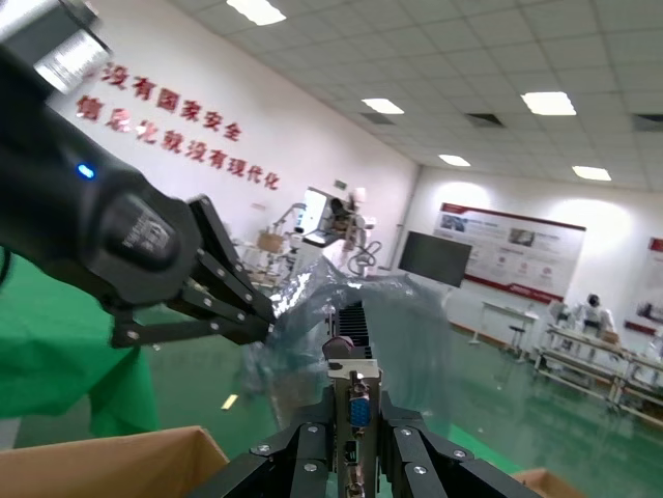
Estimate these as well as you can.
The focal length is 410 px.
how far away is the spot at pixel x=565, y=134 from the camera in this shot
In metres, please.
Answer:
Depth: 6.47 m.
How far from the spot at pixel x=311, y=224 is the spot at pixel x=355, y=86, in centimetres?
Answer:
Around 306 cm, point to point.
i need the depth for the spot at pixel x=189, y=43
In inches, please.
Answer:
266 in or so.
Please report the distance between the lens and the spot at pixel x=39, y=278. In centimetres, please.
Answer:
Roughly 147 cm.
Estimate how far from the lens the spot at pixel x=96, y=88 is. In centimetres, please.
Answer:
Close to 606 cm.
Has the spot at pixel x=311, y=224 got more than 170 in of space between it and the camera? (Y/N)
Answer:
Y
